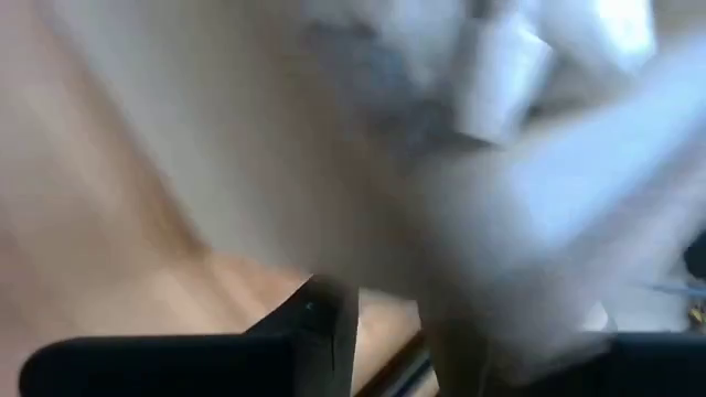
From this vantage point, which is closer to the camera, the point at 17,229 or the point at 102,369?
the point at 102,369

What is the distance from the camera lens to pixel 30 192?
0.574ft

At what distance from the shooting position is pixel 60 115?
0.182m

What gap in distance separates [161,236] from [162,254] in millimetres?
10

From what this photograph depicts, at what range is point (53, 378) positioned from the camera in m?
0.036

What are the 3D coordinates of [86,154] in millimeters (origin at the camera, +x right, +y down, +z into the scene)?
(-143, -24, 187)

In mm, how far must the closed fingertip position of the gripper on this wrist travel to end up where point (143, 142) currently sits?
165

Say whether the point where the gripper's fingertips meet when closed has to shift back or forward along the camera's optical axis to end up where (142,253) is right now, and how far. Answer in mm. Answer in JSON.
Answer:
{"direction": "forward", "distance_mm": 88}

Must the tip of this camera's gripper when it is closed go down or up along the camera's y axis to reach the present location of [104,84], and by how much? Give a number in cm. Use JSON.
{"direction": "up", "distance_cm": 8.1}

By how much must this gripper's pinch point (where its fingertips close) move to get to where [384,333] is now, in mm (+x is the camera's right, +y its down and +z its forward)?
(10, 81, 155)

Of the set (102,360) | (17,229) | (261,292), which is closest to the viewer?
(102,360)

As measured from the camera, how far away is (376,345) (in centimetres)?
26.0

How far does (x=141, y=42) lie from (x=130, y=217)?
0.095 metres

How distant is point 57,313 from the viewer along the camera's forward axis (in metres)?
0.177

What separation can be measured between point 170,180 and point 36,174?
0.196 feet

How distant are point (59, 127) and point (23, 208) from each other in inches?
1.72

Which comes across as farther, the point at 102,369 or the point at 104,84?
the point at 104,84

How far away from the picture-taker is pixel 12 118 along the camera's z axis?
17.3 centimetres

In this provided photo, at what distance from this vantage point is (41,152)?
0.583 feet

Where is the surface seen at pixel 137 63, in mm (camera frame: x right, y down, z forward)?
(-117, -73, 190)

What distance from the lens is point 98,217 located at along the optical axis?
0.188 m

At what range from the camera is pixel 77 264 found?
18.2 centimetres

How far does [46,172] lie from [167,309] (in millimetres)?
93

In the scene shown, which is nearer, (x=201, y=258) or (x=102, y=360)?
(x=102, y=360)

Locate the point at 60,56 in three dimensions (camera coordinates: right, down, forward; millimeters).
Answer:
(-154, -74, 184)

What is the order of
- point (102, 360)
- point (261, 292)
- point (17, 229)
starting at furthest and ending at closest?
point (261, 292) → point (17, 229) → point (102, 360)

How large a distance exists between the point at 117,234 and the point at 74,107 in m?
0.070
